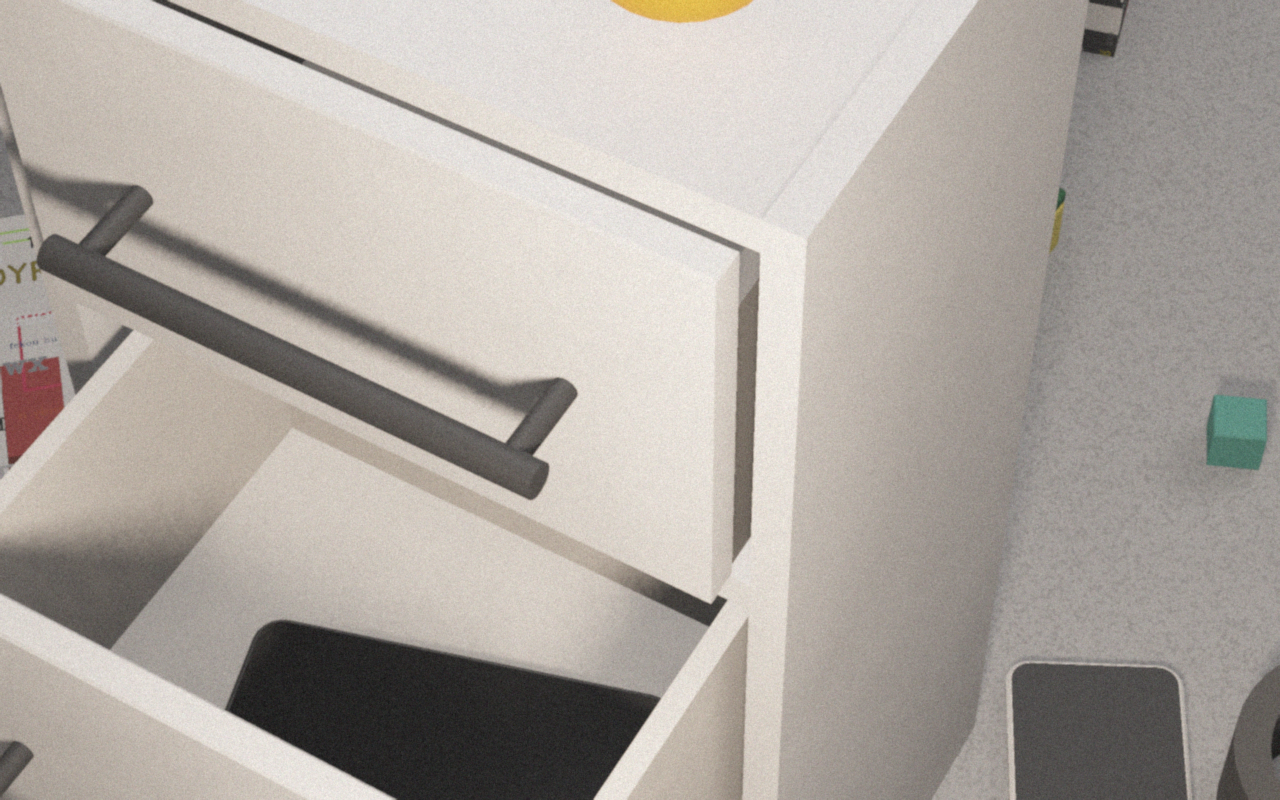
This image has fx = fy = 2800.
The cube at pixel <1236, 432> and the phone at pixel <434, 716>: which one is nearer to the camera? The phone.
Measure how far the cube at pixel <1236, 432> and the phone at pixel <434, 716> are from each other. About 16.9 in.
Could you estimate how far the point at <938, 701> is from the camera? About 41.4 in.
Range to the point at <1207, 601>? About 46.5 in.
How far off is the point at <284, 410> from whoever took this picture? About 39.9 in.
